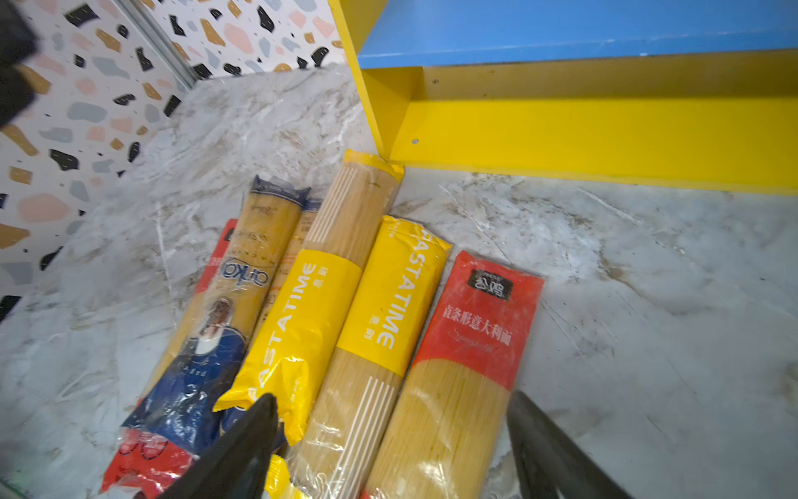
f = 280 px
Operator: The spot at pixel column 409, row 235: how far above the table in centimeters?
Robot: Its height is 2.7 centimeters.
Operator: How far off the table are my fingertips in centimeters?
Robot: The drop is 18.2 centimeters.
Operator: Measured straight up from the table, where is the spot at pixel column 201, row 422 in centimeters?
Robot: Its height is 4.4 centimeters.
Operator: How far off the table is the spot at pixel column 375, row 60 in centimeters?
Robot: Its height is 14.1 centimeters.
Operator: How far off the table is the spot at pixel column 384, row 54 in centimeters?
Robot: It's 14.5 centimeters up.
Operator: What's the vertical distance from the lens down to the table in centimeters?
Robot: It's 28.6 centimeters up.
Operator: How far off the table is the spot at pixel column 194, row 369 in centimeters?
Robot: Its height is 5.2 centimeters.
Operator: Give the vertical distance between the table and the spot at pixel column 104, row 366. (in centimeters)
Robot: It's 0.0 centimeters up.
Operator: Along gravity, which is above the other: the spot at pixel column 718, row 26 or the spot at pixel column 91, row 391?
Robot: It's the spot at pixel column 718, row 26.
